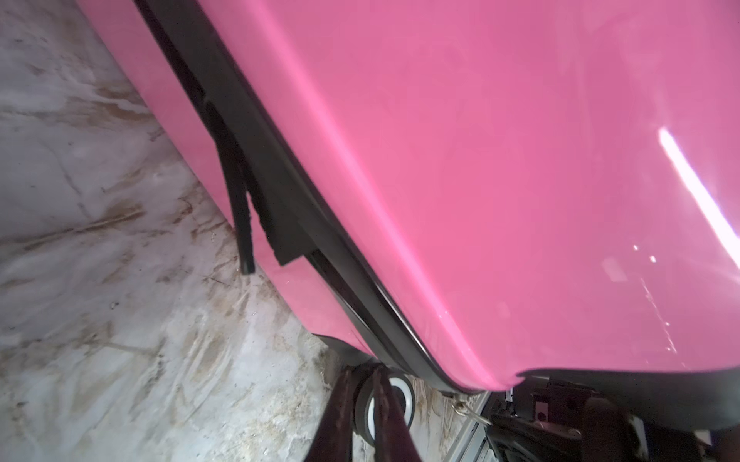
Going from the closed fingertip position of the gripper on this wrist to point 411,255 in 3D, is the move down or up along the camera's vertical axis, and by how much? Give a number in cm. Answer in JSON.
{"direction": "up", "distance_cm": 4.6}

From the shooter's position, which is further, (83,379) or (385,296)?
(83,379)

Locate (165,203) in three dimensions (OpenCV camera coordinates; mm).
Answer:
(-132, -22, 171)

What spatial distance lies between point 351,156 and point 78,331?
17.6cm

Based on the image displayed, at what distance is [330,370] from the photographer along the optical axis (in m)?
0.229

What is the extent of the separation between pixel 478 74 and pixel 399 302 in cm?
6.6

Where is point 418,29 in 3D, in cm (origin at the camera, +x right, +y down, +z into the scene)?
(1.0, -3.8, 5.1)

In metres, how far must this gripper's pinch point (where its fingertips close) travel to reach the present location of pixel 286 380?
0.136

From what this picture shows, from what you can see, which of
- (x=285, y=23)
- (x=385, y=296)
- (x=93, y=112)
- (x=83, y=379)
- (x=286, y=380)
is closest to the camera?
(x=285, y=23)

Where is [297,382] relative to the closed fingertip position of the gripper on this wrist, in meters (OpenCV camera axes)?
(-0.055, 0.058, 0.113)

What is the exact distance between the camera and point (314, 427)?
8.33 inches

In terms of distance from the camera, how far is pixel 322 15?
5.4cm

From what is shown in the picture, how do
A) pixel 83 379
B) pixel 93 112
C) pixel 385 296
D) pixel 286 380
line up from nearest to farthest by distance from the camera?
pixel 385 296, pixel 83 379, pixel 93 112, pixel 286 380

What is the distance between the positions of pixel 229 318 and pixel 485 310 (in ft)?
0.564

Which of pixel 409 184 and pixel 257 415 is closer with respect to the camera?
pixel 409 184

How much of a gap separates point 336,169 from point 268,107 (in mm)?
23

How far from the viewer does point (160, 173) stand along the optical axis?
17.2cm

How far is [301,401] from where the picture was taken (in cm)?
20.8

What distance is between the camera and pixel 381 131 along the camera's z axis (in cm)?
6.1

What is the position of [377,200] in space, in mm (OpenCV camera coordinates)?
(3, -10, 72)

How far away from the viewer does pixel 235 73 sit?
66 millimetres

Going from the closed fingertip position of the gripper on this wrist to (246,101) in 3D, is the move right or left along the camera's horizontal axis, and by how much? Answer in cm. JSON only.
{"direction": "left", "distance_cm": 3.2}

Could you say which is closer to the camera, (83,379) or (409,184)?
(409,184)

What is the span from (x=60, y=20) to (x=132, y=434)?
22.8cm

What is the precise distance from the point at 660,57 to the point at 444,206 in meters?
0.043

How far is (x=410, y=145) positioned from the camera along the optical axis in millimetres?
61

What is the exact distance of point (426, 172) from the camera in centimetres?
6.3
